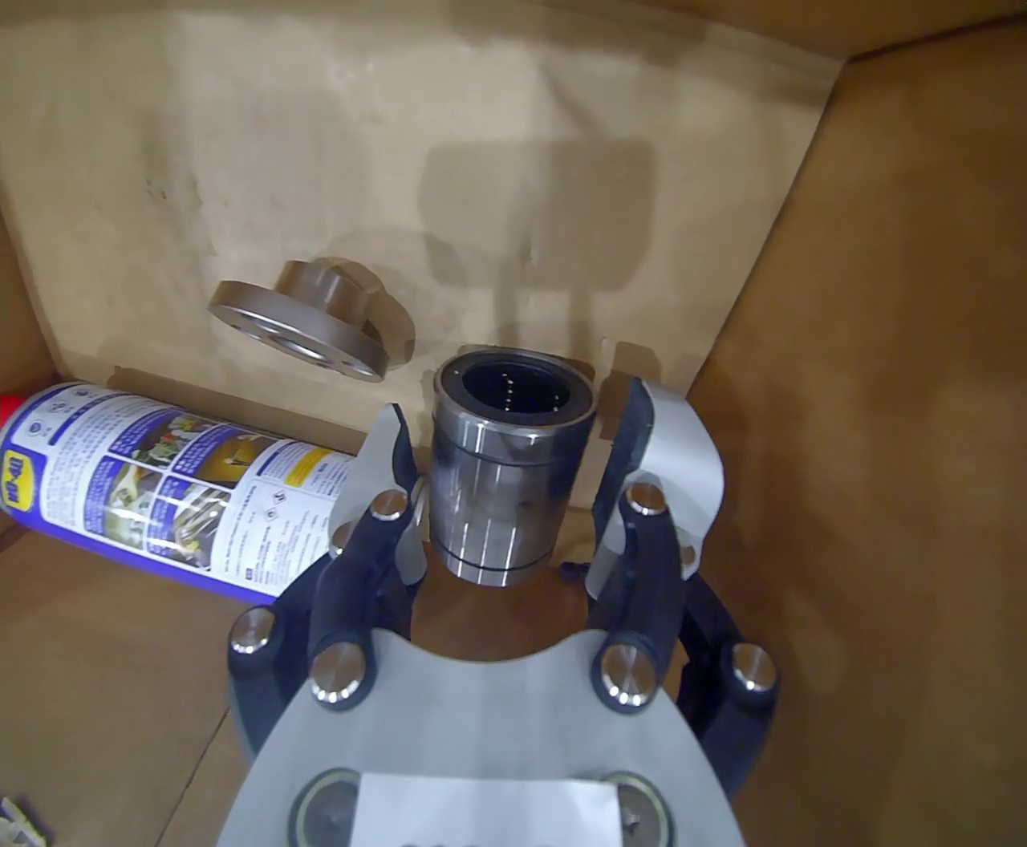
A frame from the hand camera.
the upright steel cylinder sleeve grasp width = 0.044 metres
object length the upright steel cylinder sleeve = 0.079 metres
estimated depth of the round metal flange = 0.108 metres
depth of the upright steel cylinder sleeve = 0.106 metres
